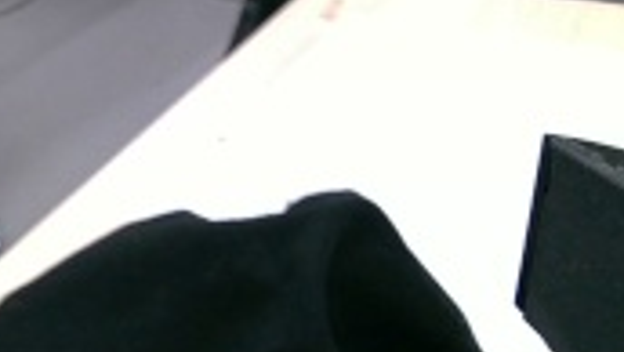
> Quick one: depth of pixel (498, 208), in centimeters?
47.0 centimetres
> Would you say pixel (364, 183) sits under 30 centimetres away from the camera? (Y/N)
N
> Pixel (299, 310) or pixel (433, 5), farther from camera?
pixel (433, 5)
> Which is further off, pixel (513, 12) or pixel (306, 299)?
pixel (513, 12)
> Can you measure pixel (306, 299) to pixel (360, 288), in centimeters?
3.1 centimetres
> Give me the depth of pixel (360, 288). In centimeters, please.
21.4 centimetres
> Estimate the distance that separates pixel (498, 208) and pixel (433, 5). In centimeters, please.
29.6 centimetres
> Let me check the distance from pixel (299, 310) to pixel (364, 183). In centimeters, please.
30.9 centimetres
